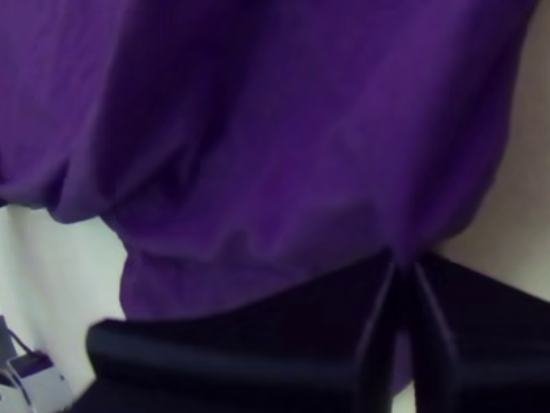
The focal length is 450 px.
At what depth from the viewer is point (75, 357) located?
0.424 meters

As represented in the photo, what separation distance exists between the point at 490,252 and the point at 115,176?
15.1cm

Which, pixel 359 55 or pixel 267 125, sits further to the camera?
pixel 267 125

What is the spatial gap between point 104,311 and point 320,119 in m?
0.265

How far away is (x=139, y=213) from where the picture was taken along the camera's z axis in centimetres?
20.1

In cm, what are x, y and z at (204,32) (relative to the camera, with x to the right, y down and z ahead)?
(-2.8, -6.1, 15.5)

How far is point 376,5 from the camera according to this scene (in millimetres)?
130

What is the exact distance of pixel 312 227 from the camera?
137mm

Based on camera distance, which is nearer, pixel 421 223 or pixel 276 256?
pixel 421 223

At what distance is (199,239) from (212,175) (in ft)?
0.085

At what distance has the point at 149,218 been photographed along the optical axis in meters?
0.198

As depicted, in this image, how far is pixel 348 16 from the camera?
5.37 inches

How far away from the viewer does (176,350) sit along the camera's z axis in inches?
1.76

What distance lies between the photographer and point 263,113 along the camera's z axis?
0.161 meters

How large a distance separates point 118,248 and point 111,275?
0.030 m

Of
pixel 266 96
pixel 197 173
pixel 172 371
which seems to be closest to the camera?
pixel 172 371

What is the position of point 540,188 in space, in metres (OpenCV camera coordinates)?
(0.077, -0.004, 0.115)

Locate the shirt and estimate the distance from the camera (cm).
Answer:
[330,80], 14.3 cm
